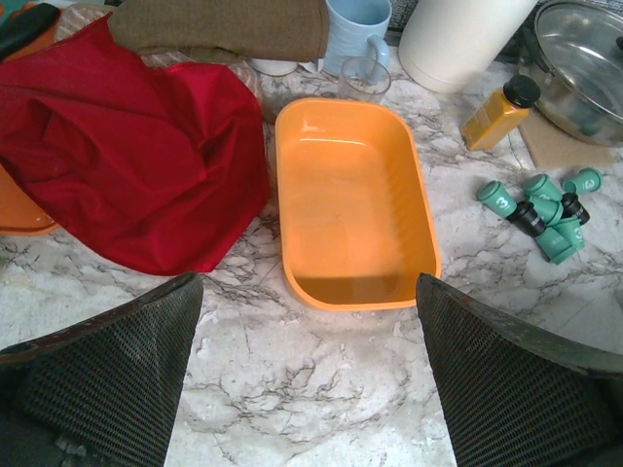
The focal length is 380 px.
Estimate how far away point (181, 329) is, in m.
0.131
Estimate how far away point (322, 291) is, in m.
0.416
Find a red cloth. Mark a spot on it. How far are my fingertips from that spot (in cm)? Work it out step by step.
Where the fingertips would meet: at (295, 280), depth ≈ 15.0 cm
Red cloth: at (141, 158), depth ≈ 36.4 cm
Ahead = object depth - fingertip depth = 36.4 - 15.0 = 21.4 cm
Right of the fingertips ≈ -15.7 cm
Down from the fingertips ≈ -9.2 cm
Straight-line distance = √(ahead² + right² + down²) = √(21.4² + (-15.7)² + (-9.2)²) = 28.1 cm
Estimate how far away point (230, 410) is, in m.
0.356
